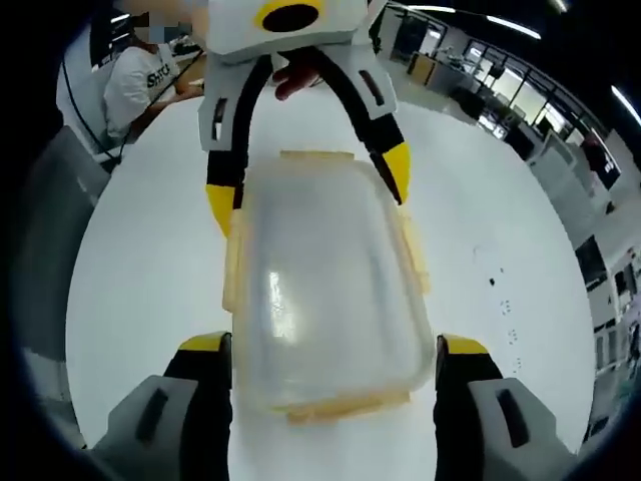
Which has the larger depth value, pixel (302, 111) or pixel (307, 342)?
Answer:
pixel (302, 111)
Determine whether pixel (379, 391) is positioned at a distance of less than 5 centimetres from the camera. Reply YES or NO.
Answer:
NO
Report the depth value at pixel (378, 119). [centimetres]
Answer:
about 11.5 centimetres
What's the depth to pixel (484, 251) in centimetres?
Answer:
about 23.7 centimetres
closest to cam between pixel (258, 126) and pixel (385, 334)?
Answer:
pixel (385, 334)
